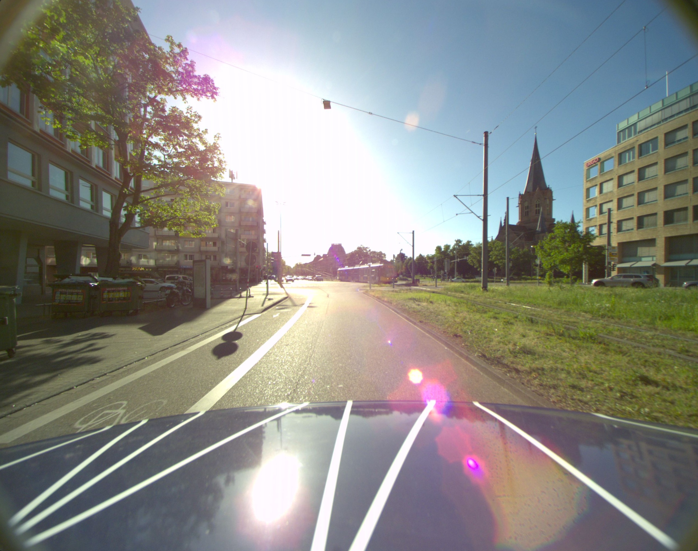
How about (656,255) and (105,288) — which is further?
(656,255)

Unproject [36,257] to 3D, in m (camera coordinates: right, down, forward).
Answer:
(-24.48, -1.59, 19.12)

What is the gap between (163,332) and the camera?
745 cm

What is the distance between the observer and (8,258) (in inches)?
511

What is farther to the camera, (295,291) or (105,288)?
(295,291)

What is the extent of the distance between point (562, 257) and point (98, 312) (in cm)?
2350

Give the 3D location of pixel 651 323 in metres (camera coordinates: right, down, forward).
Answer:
(8.68, 1.30, 7.08)

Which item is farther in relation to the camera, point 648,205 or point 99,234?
point 648,205

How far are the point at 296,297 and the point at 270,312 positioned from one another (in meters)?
7.20

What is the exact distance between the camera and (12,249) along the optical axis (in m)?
13.0

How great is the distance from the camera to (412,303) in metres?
12.5

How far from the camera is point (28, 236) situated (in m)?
13.5

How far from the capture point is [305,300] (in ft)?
53.6

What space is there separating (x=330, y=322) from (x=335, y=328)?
1.01 m

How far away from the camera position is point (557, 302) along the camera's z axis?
434 inches

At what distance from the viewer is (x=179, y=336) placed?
7.06m

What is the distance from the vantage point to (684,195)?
31.6 m

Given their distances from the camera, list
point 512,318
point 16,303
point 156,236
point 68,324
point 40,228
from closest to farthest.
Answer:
point 16,303 → point 512,318 → point 68,324 → point 40,228 → point 156,236

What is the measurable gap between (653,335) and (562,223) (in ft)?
34.6

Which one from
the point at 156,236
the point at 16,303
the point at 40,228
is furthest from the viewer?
the point at 156,236

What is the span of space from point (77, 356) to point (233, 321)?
4.28m

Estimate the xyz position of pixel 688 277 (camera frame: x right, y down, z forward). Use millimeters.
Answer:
(43549, -141, 31571)

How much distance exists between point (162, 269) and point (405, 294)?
49.9 metres
